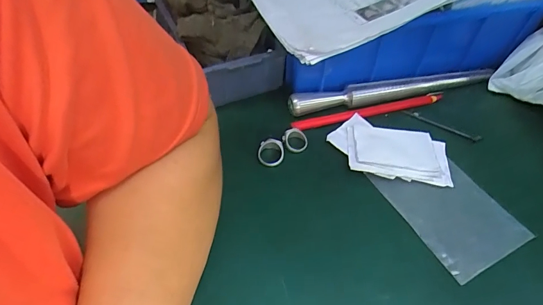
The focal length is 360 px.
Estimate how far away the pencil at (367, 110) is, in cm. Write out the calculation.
Edge pixels: (290, 127), (442, 96)
True size across the line of sight ≈ 15.4 cm
Size in pixels = √((442 - 290)² + (127 - 96)²) = 155 px
Depth = focal length × true size / size in pixels = 360 × 15.4 / 155 = 35.8 cm
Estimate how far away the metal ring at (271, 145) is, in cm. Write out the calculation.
Edge pixels: (270, 138), (270, 167)
True size across the line of sight ≈ 2.6 cm
Size in pixels = 167 - 138 = 29 px
Depth = focal length × true size / size in pixels = 360 × 2.6 / 29 = 32.3 cm
